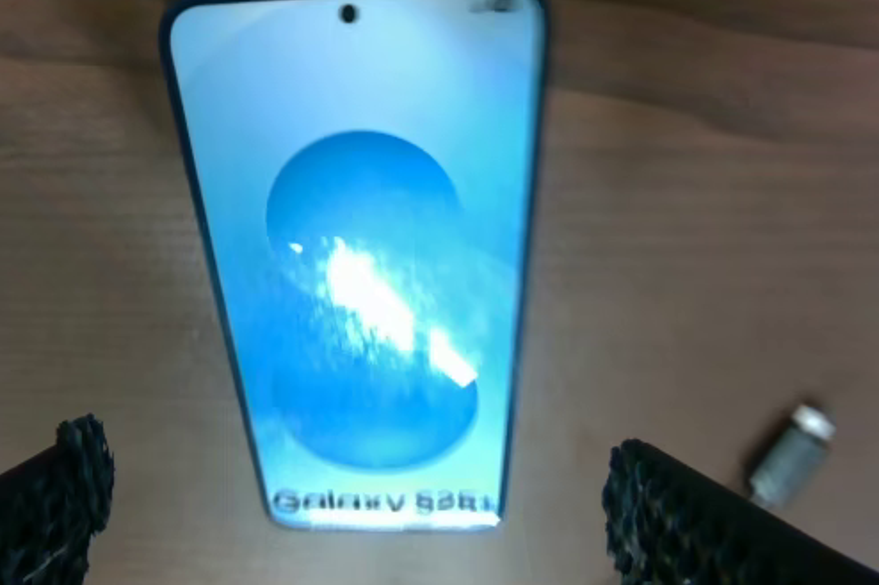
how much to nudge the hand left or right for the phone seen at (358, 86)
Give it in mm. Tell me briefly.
Something like 1 mm to the right.
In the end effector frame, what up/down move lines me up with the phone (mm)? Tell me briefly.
55 mm up relative to the gripper axis.
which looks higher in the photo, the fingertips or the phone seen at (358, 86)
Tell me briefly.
The phone seen at (358, 86) is higher in the photo.
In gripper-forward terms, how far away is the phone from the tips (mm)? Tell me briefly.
I'd say 47 mm.
